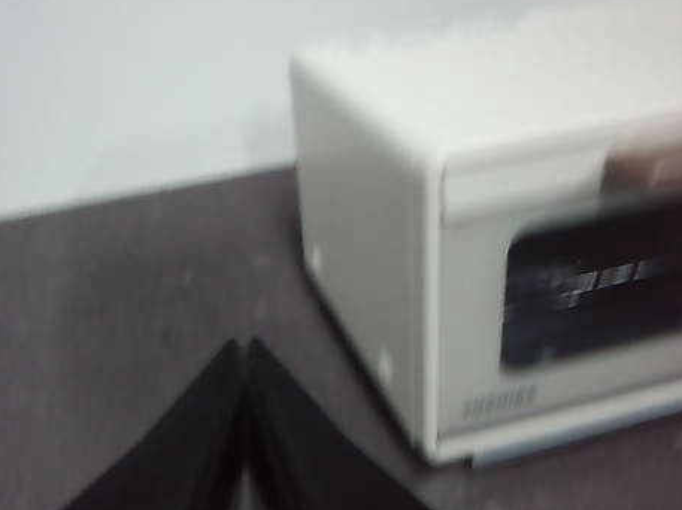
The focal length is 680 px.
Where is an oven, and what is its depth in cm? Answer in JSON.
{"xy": [369, 209], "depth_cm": 35.0}
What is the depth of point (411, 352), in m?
0.338
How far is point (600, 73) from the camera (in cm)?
33.8
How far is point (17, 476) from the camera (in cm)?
41.5
